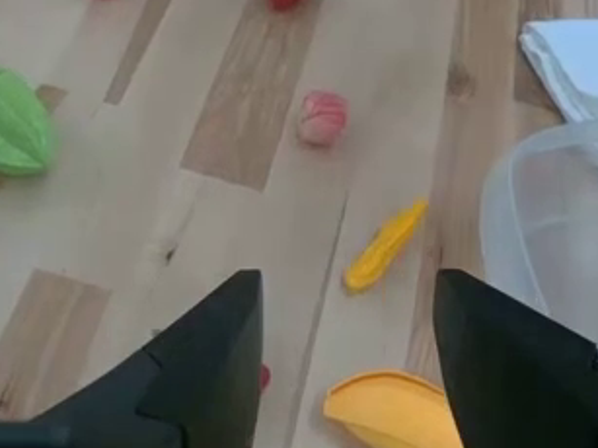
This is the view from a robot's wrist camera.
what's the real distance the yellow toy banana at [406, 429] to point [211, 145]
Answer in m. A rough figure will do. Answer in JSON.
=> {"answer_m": 0.17}
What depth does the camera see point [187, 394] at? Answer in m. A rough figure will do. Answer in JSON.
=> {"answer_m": 0.06}
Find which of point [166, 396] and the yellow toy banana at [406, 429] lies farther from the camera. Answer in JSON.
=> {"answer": "yellow toy banana at [406, 429]"}
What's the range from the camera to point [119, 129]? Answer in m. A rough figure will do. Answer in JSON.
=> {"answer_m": 0.33}
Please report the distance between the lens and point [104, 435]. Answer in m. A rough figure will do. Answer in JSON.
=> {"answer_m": 0.04}
